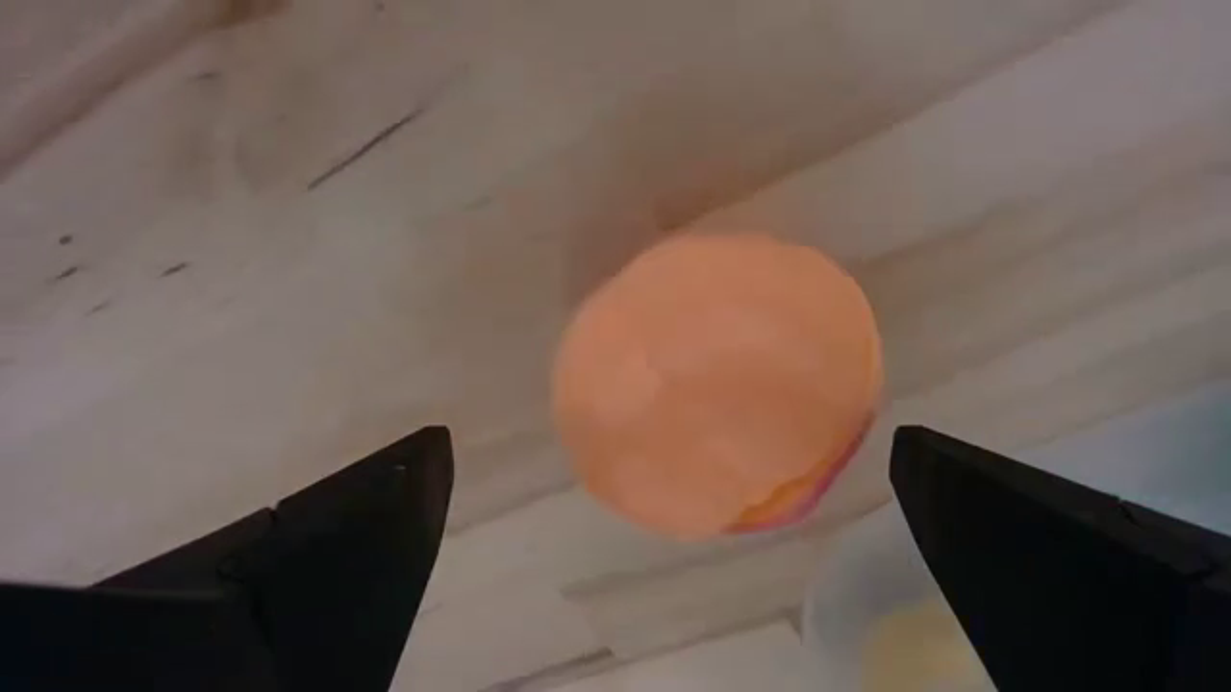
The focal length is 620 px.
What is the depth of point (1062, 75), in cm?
10.4
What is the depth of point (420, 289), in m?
0.123
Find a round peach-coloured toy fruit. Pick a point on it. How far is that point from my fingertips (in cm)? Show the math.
Where the fingertips would meet: pixel (677, 460), depth ≈ 11.0 cm
Round peach-coloured toy fruit: pixel (716, 385), depth ≈ 9.0 cm
Ahead = object depth − fingertip depth = 9.0 − 11.0 = -2.0 cm
Right of the fingertips ≈ 0.4 cm
Down from the fingertips ≈ -1.4 cm
Straight-line distance = √(ahead² + right² + down²) = √((-2.0)² + 0.4² + (-1.4)²) = 2.5 cm
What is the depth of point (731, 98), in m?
0.105
